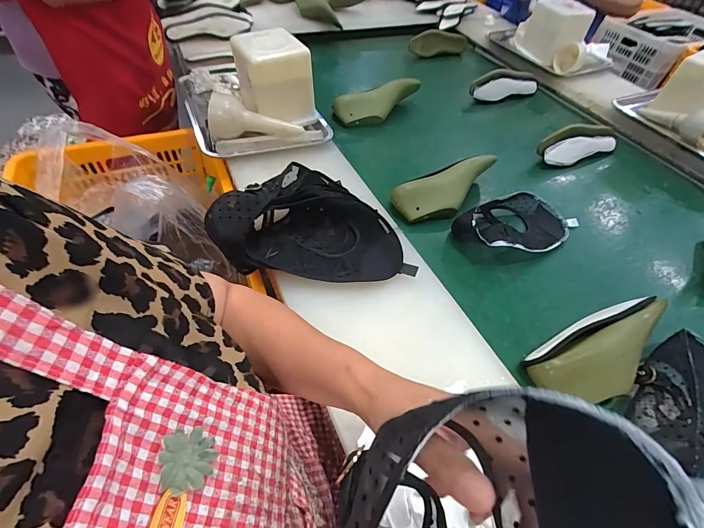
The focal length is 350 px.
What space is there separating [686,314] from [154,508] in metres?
0.854

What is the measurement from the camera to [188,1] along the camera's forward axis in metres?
1.226

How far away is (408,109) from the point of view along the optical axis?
1.102m

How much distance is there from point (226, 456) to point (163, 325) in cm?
9.8

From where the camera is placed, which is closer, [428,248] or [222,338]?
[222,338]

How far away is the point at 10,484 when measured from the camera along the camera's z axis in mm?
144

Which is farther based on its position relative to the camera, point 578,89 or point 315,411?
point 578,89

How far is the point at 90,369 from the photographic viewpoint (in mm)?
191

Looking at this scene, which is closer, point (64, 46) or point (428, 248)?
point (428, 248)

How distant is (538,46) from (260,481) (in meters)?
1.565

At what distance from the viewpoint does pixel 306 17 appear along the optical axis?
1.455m

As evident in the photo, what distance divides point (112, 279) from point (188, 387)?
8.6 cm

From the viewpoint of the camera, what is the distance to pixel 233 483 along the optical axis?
23.1 centimetres

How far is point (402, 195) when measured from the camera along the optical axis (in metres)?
0.729

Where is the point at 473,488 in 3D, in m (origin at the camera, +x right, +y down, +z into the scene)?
(0.060, 0.110, 0.172)

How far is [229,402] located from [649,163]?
48.55 inches

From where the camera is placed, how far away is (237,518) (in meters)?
0.226

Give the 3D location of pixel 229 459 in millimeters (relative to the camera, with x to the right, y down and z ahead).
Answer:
(-83, 132, 237)

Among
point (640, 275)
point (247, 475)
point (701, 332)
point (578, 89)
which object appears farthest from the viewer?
point (578, 89)

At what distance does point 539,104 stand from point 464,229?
0.826 m

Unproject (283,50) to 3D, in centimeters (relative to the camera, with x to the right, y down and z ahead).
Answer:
(-14.3, -44.9, 73.6)

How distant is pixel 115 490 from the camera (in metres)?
0.184

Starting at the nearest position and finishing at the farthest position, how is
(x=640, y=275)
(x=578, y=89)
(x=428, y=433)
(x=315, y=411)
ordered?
(x=428, y=433) < (x=315, y=411) < (x=640, y=275) < (x=578, y=89)
